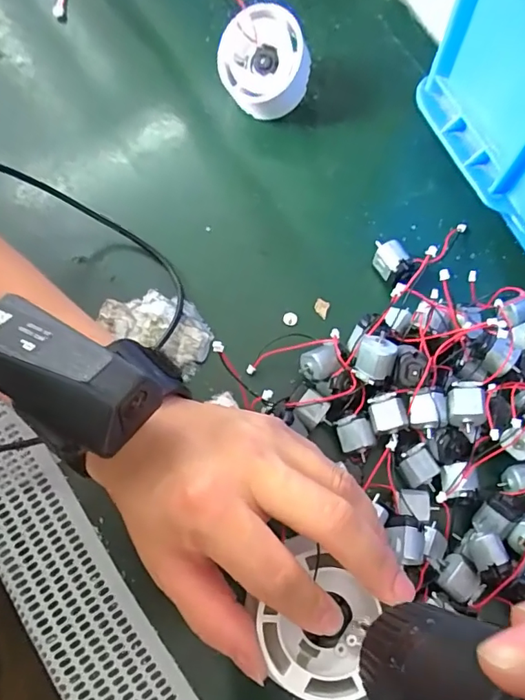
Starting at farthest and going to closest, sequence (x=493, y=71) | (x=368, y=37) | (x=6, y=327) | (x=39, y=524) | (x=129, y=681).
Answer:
(x=368, y=37), (x=493, y=71), (x=39, y=524), (x=129, y=681), (x=6, y=327)

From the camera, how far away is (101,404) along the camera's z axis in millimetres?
165

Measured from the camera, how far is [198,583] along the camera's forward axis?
0.17 m

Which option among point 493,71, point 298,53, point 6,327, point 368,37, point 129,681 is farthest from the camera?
point 368,37

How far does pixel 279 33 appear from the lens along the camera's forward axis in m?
0.34

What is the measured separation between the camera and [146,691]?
0.739 ft

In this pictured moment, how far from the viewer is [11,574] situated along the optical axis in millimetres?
246

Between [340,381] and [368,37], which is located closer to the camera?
[340,381]

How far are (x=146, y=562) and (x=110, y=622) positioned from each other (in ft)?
0.27

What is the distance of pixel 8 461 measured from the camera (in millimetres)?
271

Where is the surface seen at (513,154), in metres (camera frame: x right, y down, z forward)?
(0.144, -0.108, 0.295)

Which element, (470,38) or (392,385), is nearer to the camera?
(392,385)

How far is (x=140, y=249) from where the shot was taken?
1.076 feet

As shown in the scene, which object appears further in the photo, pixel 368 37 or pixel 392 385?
pixel 368 37

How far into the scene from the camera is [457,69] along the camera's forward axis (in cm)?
31.9

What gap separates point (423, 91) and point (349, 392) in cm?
21.2

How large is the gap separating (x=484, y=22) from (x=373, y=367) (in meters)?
0.19

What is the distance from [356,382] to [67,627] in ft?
0.64

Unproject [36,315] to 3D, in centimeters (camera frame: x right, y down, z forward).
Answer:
(-8.1, -1.0, 19.1)

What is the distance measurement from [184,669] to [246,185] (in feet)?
0.98

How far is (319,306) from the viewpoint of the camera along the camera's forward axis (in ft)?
1.02

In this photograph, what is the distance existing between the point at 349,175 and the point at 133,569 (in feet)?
0.92

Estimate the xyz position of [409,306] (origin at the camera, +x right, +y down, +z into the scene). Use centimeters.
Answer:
(8.5, -2.3, 28.9)
